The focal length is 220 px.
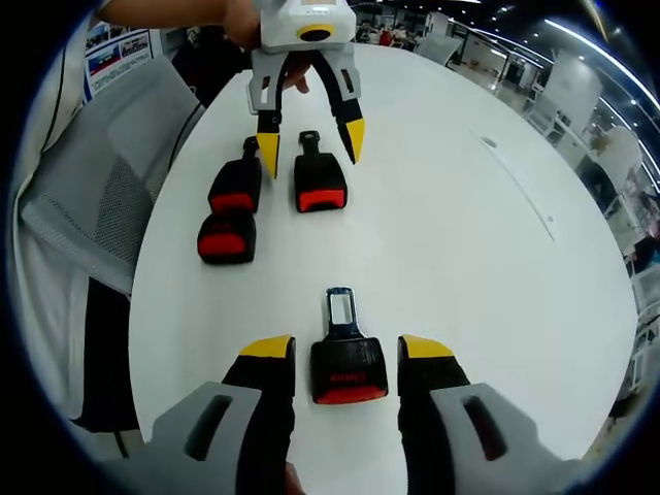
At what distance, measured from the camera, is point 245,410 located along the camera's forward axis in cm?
5.0

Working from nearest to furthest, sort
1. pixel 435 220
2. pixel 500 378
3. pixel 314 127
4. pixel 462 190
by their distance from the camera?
pixel 500 378 < pixel 435 220 < pixel 462 190 < pixel 314 127

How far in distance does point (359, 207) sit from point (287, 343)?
0.565 ft

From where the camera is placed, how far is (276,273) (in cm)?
18.7

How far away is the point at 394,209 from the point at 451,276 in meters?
0.096

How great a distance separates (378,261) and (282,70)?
0.206m

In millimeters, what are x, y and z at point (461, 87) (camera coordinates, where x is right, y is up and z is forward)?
(508, 647, 597)

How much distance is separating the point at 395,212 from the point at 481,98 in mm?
808

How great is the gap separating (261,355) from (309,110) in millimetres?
424

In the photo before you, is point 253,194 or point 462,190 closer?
point 253,194

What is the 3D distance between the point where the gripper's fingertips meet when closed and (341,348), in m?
0.009

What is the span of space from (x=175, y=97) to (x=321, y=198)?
1.362 ft

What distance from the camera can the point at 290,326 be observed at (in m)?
0.163

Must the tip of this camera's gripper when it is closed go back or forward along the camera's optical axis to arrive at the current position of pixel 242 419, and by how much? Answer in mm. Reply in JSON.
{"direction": "back", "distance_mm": 80}

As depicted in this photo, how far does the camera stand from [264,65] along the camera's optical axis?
140 mm

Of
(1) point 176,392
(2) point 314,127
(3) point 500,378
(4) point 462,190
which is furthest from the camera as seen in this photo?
(2) point 314,127

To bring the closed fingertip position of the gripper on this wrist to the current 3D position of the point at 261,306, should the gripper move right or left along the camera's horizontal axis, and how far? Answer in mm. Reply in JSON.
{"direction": "left", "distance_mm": 65}

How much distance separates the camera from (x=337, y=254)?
20.2cm

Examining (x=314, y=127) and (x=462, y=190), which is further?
(x=314, y=127)

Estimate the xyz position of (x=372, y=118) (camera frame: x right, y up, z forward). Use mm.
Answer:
(67, 233, 342)

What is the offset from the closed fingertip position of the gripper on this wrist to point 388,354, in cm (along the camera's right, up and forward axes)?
(3.8, -2.3, 3.0)

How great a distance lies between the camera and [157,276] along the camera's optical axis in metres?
0.172

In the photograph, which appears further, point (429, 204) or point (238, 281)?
point (429, 204)

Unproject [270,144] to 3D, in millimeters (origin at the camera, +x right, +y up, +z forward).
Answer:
(-62, 97, 186)

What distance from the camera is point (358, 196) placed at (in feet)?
0.804

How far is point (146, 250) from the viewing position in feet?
0.611

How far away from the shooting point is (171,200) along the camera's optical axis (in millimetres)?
228
